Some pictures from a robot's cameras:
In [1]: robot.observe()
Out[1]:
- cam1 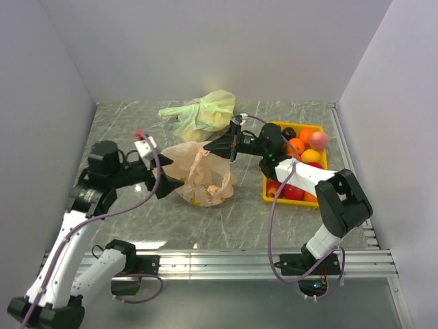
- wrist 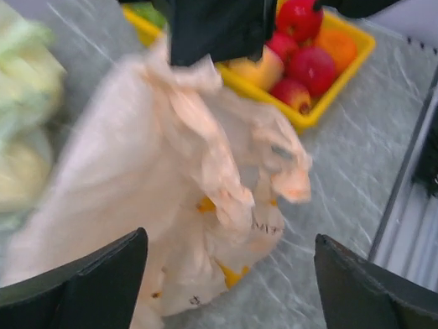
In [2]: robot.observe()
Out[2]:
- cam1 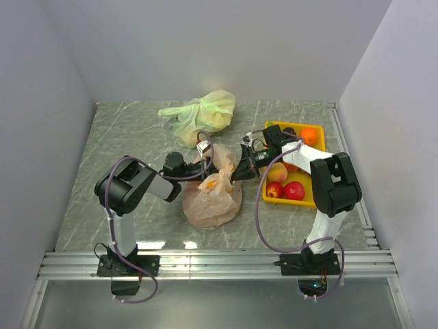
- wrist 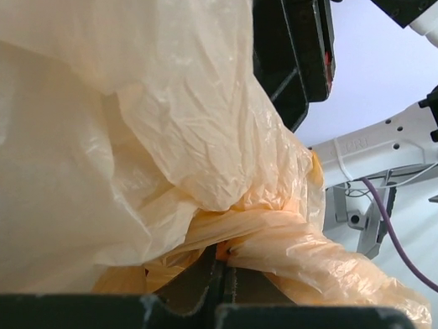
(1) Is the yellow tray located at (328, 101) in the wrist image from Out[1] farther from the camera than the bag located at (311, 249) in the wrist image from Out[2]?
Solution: yep
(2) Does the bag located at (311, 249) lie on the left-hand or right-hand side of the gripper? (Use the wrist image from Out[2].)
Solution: right
